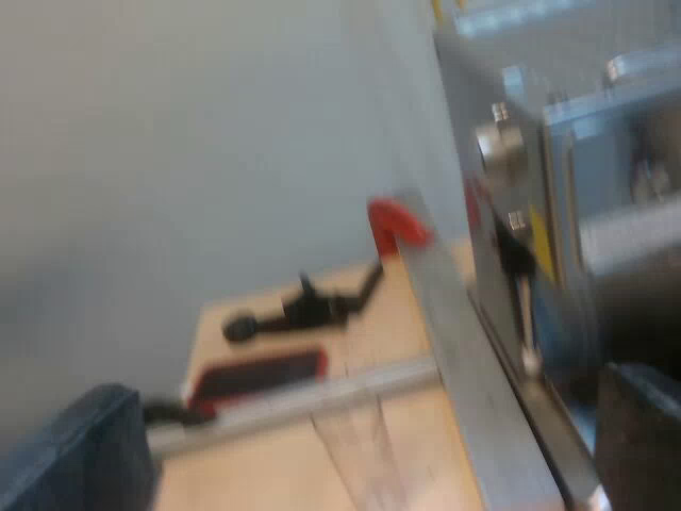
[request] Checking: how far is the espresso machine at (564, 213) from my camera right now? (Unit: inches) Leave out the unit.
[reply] 12.4
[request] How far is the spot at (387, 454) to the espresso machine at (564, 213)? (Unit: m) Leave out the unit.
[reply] 0.310
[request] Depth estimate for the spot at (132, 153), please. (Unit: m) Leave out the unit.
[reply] 0.867
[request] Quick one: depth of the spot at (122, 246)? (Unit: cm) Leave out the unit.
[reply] 94.0
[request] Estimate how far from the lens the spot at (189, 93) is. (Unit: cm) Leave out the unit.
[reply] 82.5
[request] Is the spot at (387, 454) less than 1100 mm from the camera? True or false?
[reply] true
